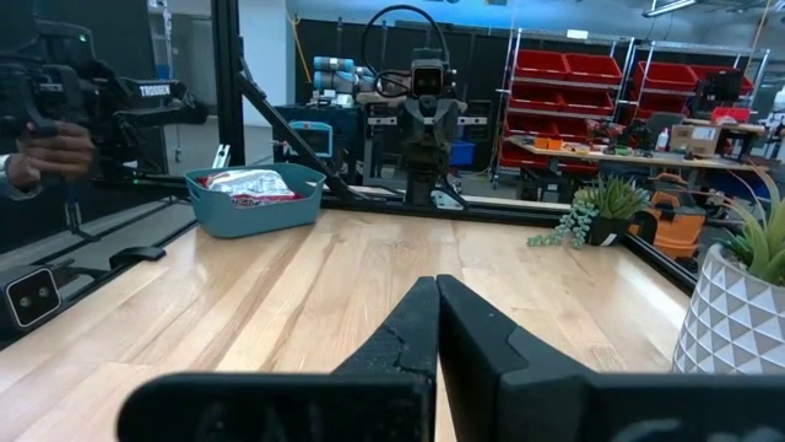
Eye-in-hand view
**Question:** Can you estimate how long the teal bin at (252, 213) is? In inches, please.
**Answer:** 7.5 in or so.

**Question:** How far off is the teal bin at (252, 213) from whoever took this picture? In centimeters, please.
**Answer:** It's about 59.0 cm away.

